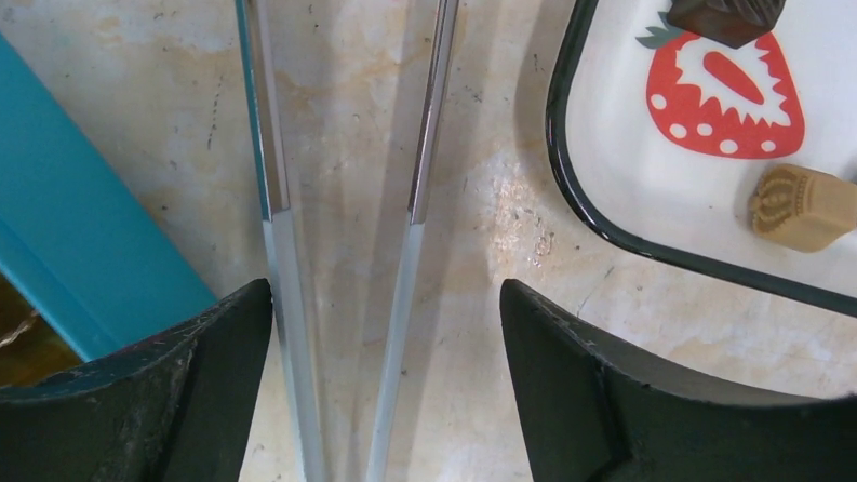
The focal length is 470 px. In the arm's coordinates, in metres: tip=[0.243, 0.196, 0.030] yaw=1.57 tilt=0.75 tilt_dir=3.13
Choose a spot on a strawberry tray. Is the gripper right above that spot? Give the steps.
Strawberry tray: at (680, 111)
Spot straight below the gripper: (387, 278)
Error right in the picture ~ 0.098 m
Error up in the picture ~ 0.058 m
Picture right, in the arm's axes = (cos(yaw), sin(yaw)) = (cos(1.57), sin(1.57)) = (0.001, 1.000)
Picture up, in the arm's axes = (-sin(yaw), cos(yaw)) = (-1.000, 0.001)
Move = error right * picture right + error up * picture up = 0.098 * (0.001, 1.000) + 0.058 * (-1.000, 0.001) = (-0.058, 0.098) m
Target = tip + move = (0.243, 0.196) + (-0.058, 0.098) = (0.185, 0.294) m
Length of the move = sqrt((-0.058)**2 + 0.098**2) = 0.114 m
Lined up (within 0.02 m)? 0.114 >= 0.02, so no
